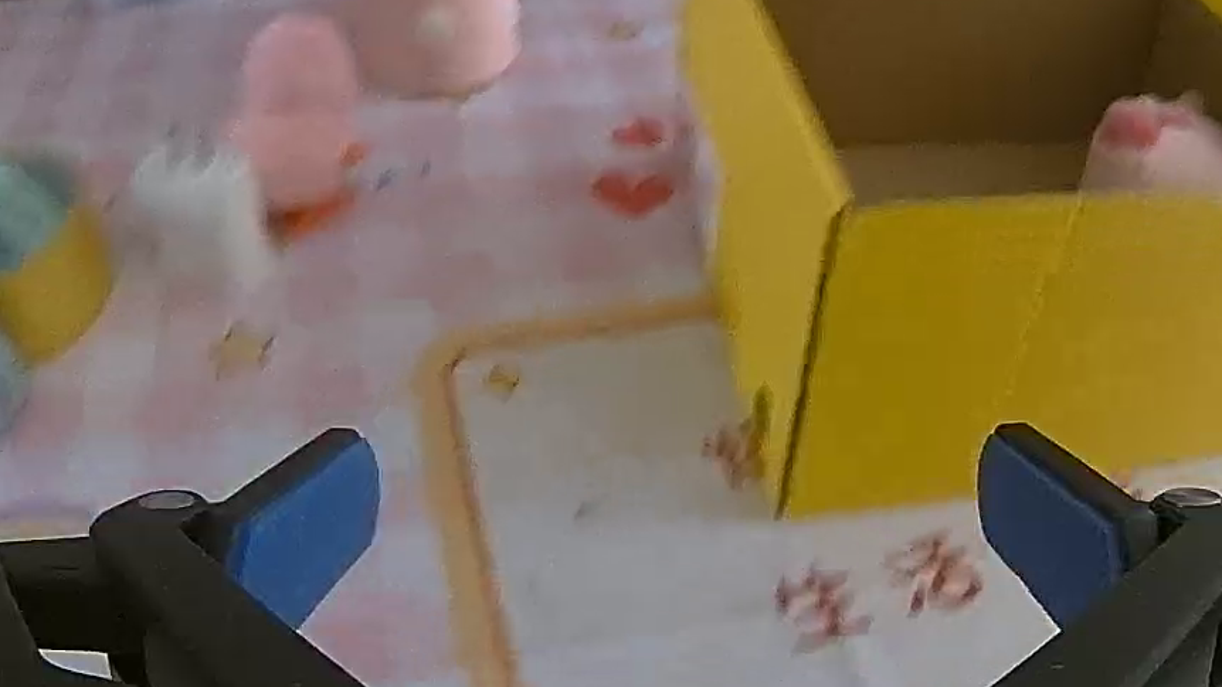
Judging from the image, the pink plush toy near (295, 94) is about 0.077 m long.
